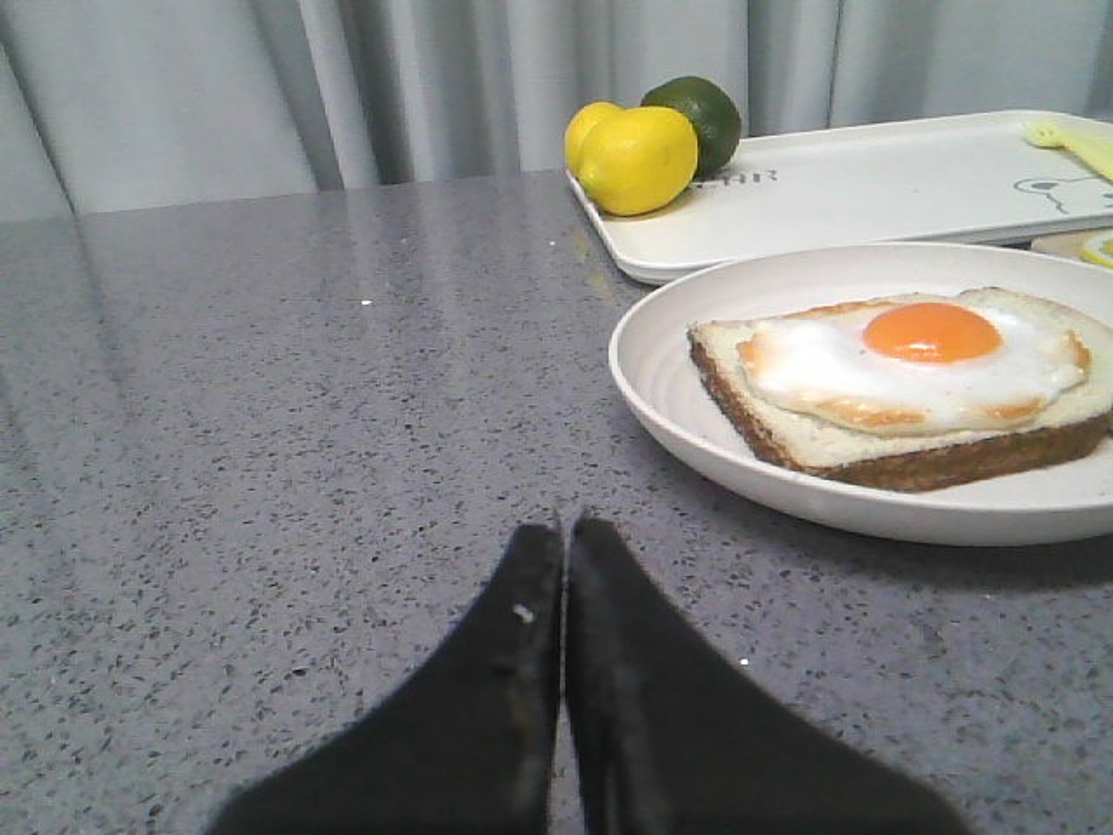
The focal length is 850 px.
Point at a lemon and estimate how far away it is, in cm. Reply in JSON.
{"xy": [639, 155], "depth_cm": 50.3}
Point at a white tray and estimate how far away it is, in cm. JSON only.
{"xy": [952, 178], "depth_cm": 56.2}
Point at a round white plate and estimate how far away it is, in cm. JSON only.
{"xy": [1061, 503], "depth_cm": 19.4}
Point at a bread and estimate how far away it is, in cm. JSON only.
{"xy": [797, 442], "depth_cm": 24.7}
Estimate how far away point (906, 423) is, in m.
0.244
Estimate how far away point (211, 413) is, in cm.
34.0
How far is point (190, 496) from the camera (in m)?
0.284
